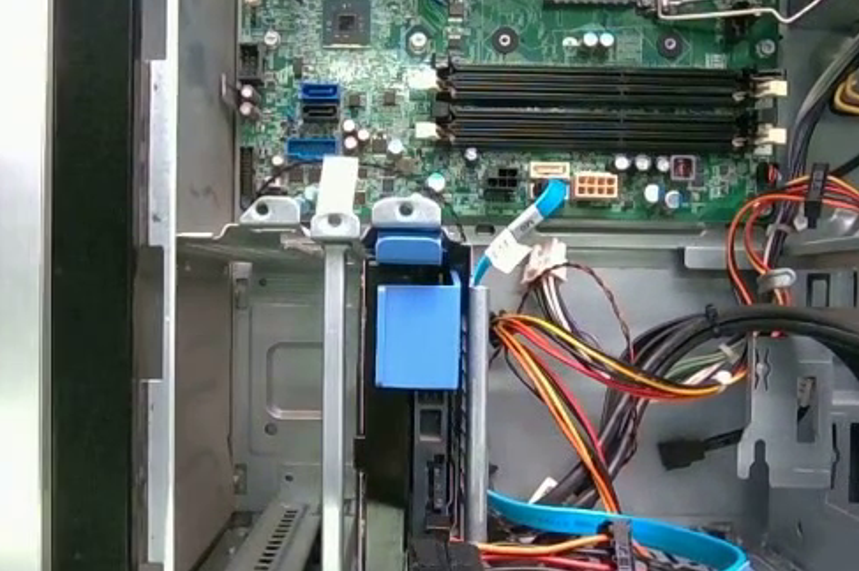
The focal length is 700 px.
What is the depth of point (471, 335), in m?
0.187
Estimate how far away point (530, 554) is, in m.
0.178
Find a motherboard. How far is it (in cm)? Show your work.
Location: (452, 29)
Opposite edges: (240, 45), (776, 45)
Span in pixels = 776 - 240 = 536 px
Real span ~ 24.0 cm
Distance from the camera = focal length * real span / span in pixels = 700 * 24.0 / 536 = 31.3 cm
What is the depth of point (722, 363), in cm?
29.1
